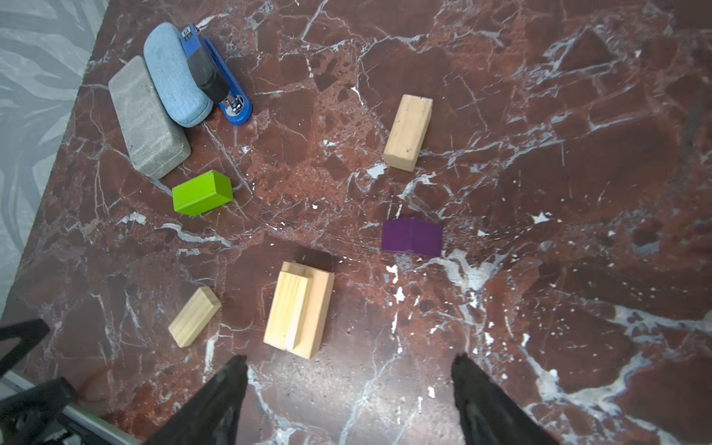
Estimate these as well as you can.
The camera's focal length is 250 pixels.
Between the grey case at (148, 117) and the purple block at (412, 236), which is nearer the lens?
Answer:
The purple block
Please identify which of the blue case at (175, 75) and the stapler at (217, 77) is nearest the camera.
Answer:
The stapler
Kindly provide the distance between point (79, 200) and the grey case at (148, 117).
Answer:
~195 millimetres
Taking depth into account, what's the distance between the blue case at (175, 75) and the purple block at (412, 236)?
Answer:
~354 millimetres
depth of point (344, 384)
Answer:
~246 millimetres
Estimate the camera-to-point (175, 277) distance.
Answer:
~320 millimetres
